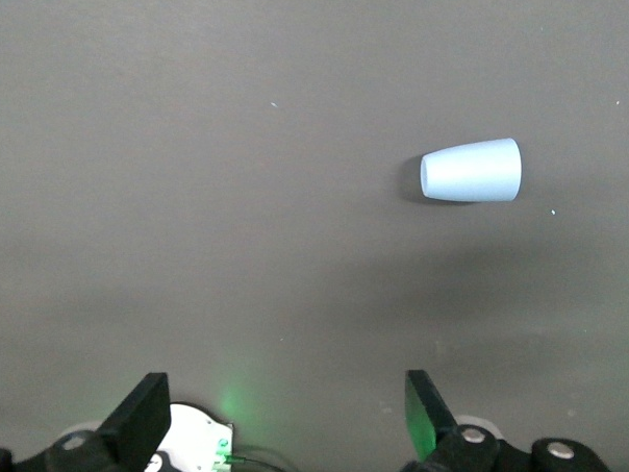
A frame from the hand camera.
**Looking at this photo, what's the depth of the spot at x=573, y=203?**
0.56 metres.

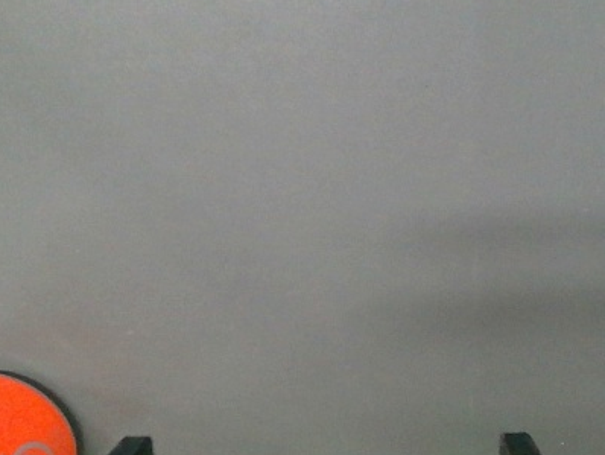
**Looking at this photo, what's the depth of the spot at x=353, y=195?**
0.60 metres.

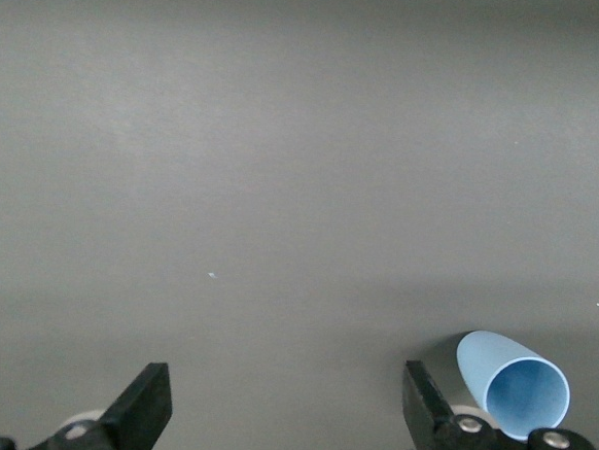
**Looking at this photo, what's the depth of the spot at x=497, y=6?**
0.42 metres.

